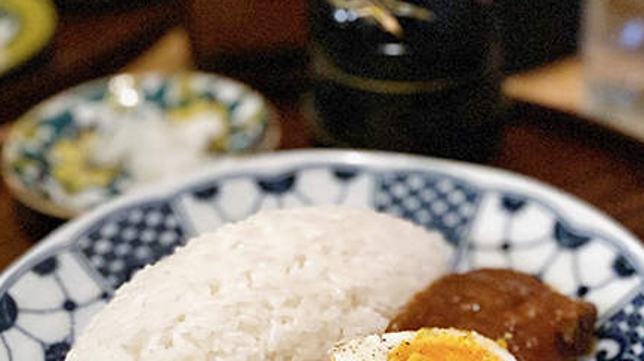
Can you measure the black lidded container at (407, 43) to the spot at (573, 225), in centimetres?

About 8.2cm apart.

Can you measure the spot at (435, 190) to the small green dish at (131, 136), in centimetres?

About 12.7cm apart.

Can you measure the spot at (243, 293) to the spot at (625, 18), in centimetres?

About 24.4cm apart.

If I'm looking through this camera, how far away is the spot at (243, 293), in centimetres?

It's about 51.0cm away.

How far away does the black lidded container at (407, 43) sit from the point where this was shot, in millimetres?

It's roughly 565mm from the lens.

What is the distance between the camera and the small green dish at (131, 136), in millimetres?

The camera is 630mm from the small green dish at (131, 136).

